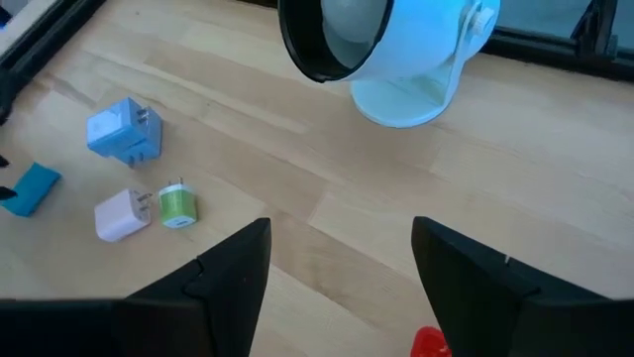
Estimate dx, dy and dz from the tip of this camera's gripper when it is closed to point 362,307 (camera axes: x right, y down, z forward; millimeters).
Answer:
(27, 88, 153)

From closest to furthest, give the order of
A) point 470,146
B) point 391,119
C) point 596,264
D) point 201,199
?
point 596,264 → point 470,146 → point 391,119 → point 201,199

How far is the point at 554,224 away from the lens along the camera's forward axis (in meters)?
0.253

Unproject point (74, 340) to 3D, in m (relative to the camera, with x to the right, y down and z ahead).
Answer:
(-0.027, 0.018, 0.035)

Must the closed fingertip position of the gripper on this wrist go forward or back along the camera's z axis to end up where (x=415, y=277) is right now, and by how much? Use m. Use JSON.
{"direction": "forward", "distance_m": 0.153}

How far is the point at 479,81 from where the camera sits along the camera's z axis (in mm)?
320

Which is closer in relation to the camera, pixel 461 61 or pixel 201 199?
pixel 461 61

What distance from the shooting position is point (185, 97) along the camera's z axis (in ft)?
1.344

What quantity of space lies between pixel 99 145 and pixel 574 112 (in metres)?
0.465

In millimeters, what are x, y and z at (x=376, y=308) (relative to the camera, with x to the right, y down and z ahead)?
(49, 106, 259)

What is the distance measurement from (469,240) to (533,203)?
0.225m

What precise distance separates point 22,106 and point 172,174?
327 mm

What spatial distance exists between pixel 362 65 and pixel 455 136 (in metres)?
0.152

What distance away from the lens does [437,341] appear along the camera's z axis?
20.0 centimetres

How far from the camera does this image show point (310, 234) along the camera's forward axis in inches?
11.72

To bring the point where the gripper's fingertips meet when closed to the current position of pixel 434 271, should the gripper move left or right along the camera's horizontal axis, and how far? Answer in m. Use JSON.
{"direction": "right", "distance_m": 0.023}

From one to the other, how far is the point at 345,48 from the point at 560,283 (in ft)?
0.746

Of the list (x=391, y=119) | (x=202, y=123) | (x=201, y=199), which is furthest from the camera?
(x=202, y=123)

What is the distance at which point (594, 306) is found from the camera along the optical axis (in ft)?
0.147

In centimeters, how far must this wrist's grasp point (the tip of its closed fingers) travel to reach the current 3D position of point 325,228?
19.0

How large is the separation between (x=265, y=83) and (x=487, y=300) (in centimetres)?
36.2

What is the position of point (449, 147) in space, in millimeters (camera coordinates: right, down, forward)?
(124, -28, 300)

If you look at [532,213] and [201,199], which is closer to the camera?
[532,213]

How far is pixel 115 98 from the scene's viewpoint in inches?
17.41

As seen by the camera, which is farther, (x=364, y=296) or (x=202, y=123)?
(x=202, y=123)

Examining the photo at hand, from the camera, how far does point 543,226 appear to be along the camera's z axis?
254 millimetres

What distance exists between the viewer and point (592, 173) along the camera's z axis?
0.262 meters
